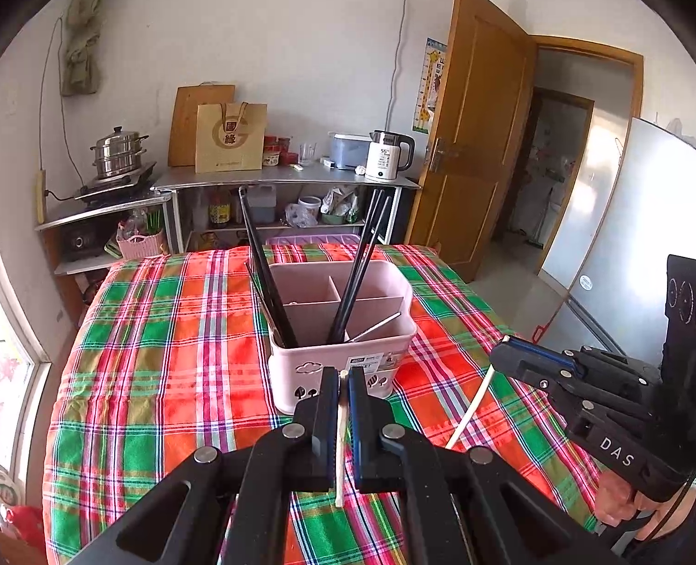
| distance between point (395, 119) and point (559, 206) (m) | 2.97 |
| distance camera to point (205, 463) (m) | 0.06 |
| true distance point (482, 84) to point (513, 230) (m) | 2.58 |
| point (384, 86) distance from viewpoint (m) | 1.37 |
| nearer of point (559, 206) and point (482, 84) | point (482, 84) |
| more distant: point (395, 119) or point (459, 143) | point (395, 119) |
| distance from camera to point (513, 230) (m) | 3.21 |
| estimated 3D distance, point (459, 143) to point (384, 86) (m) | 0.57 |
